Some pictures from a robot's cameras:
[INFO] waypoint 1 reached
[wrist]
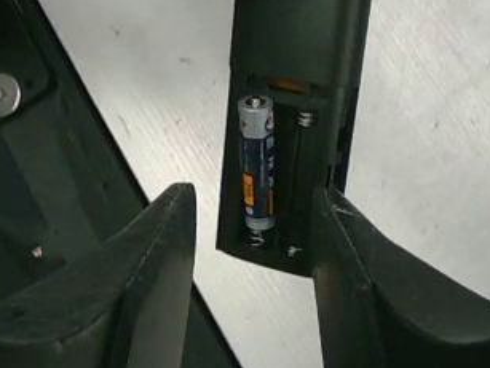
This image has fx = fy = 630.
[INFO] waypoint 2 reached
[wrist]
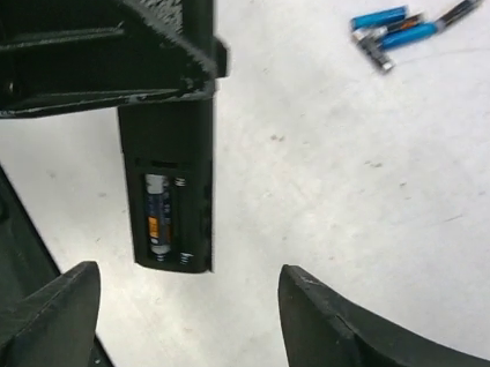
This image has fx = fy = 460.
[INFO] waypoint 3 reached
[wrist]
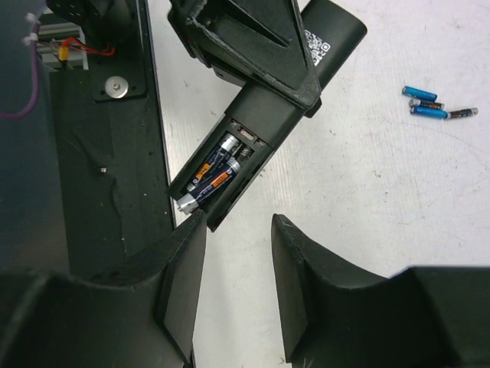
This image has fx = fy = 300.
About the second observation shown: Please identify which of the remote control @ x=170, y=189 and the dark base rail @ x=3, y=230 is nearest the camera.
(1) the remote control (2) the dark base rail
1
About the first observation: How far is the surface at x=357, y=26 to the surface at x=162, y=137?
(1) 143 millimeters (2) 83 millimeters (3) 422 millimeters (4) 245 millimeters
4
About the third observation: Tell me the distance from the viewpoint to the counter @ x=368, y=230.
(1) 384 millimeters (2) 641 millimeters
1
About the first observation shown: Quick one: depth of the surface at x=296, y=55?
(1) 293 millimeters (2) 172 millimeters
2
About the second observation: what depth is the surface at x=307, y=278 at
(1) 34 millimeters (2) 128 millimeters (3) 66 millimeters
2
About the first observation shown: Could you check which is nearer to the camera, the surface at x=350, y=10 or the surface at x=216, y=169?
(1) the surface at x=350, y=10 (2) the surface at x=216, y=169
1
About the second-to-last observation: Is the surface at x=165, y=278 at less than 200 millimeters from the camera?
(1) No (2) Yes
1
